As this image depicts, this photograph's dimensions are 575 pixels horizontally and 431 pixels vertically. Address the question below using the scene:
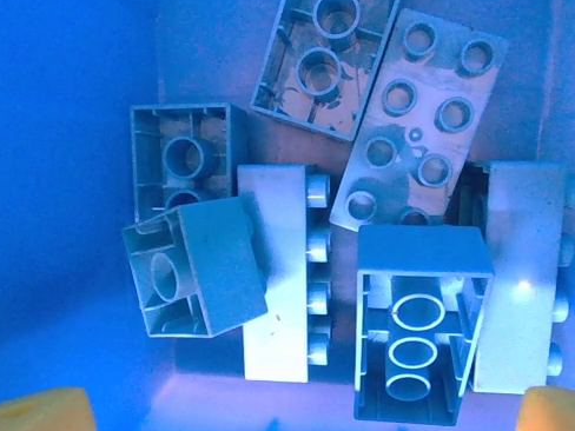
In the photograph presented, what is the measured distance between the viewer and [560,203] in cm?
11.5

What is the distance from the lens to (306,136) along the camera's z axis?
0.157 metres

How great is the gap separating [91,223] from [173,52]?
68mm

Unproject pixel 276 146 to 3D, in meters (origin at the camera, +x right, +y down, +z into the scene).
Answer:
(-0.004, -0.023, 0.159)

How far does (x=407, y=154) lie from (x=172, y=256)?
2.86 inches

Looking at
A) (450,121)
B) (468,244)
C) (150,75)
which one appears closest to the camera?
(468,244)

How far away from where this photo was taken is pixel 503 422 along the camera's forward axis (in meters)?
0.138

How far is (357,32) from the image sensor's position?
0.138 metres

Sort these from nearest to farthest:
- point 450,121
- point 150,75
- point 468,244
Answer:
point 468,244
point 450,121
point 150,75

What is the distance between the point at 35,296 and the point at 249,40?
0.103 m

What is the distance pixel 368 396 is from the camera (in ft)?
0.453

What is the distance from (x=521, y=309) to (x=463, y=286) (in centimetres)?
1.8

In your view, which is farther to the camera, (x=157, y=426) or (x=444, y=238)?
(x=157, y=426)

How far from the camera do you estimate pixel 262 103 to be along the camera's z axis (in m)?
0.146

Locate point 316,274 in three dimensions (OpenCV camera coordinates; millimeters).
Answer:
(9, 19, 145)

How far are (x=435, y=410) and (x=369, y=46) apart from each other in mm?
111

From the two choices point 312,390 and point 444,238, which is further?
point 312,390

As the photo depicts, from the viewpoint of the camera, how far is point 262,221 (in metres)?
0.131

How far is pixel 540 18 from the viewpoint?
0.141 metres

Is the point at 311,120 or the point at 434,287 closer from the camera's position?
the point at 434,287

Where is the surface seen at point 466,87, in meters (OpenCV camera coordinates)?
(0.050, -0.036, 0.130)

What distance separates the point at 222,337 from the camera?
0.170m

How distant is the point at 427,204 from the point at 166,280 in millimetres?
78
